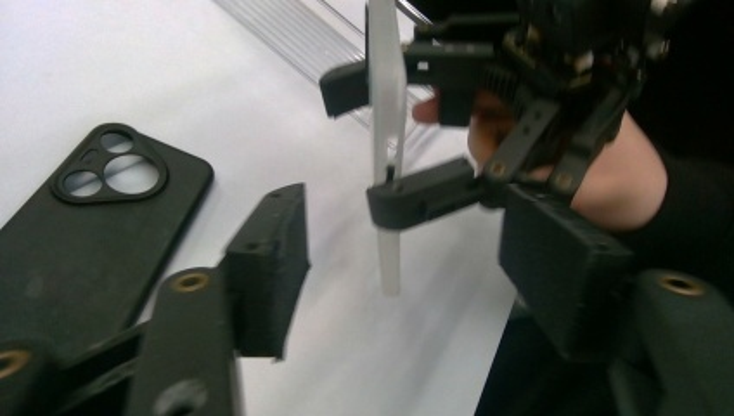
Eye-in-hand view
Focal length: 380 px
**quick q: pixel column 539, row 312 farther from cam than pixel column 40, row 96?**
No.

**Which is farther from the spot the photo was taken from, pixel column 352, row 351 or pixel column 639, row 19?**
Pixel column 352, row 351.

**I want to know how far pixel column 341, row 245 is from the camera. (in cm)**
27.9 cm.

